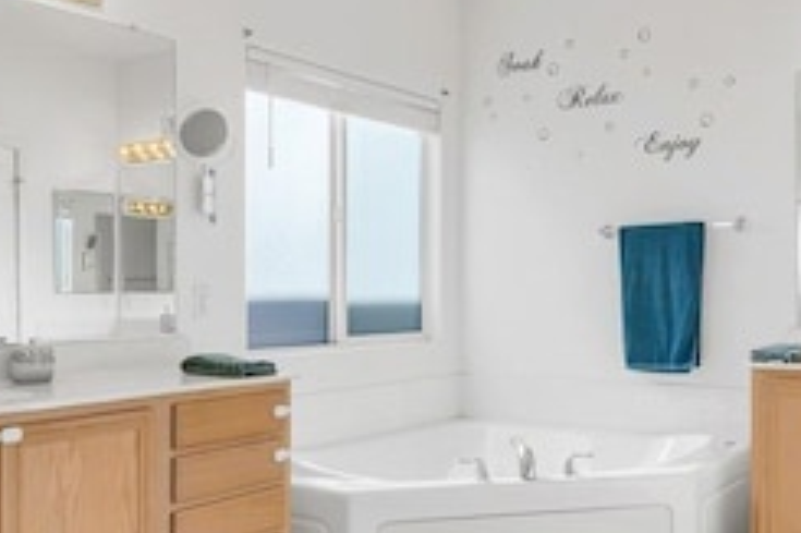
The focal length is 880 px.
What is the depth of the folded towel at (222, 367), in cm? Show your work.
Edge pixels: (178, 365), (277, 368)
True size ≈ 30.5 cm
Apparent size = √((277 − 178)² + (368 − 365)²) = 99 px
Distance = focal length × true size ÷ apparent size = 880 × 30.5 ÷ 99 = 271.1 cm
